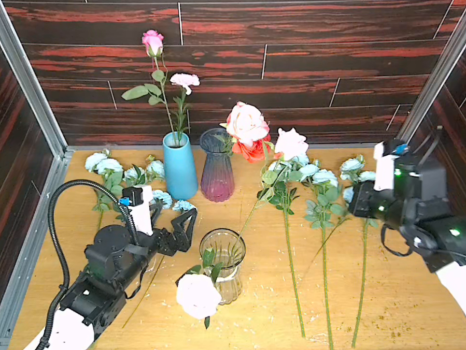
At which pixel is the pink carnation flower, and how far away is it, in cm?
(188, 80), 90.4 cm
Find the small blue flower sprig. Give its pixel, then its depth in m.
(115, 177), 1.093 m
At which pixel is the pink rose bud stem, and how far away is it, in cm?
(153, 40), 86.1 cm
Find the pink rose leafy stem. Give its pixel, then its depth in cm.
(244, 121), 67.2 cm
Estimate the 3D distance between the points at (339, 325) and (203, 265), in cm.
45.5
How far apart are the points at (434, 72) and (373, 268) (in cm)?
58.5
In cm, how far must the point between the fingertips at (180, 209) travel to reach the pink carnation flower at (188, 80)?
35.4
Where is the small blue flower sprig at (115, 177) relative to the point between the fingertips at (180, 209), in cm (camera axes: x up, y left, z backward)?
7.1, 23.1, -34.7
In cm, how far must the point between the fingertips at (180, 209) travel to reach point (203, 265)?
17.2
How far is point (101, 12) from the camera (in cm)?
89.1
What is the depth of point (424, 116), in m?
1.123
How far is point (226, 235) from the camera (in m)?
0.781
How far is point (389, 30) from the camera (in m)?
0.930
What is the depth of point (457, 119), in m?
0.967
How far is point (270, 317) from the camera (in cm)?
86.2
